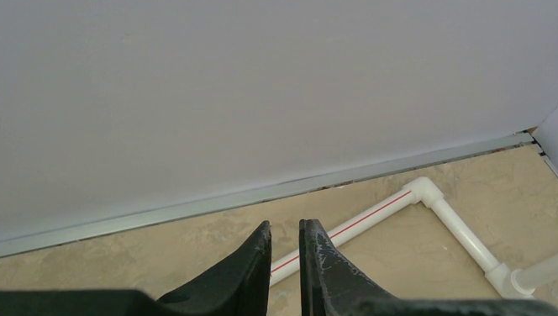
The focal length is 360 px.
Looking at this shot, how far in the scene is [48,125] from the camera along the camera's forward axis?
376 millimetres

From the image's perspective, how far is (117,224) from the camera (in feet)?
1.71

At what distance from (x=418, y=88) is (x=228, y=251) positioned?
13.68 inches

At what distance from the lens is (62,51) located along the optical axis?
318 millimetres

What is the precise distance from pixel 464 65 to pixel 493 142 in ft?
0.89

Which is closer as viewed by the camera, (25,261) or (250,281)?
(250,281)

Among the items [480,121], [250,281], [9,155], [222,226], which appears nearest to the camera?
[250,281]

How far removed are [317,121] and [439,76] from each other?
18.0cm

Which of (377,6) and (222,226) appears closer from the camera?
(377,6)

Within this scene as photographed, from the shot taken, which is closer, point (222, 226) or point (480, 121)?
point (222, 226)

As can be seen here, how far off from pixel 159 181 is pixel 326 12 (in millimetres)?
304

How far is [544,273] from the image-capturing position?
0.42m

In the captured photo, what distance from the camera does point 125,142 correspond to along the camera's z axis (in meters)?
0.42

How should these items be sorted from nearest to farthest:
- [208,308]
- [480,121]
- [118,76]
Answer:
[208,308] < [118,76] < [480,121]

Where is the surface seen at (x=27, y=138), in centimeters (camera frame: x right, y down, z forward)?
(-25.0, -1.9, 38.2)

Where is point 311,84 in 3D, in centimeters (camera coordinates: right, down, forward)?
(3.9, -8.6, 42.6)

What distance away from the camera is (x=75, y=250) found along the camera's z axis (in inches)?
19.66

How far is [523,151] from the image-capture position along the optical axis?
646 millimetres

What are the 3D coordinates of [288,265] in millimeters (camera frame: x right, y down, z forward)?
(14, 145, 487)

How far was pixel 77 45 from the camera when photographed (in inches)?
12.46

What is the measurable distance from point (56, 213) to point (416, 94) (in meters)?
0.51

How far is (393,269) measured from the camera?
0.50 metres

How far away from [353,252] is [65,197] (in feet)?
1.27
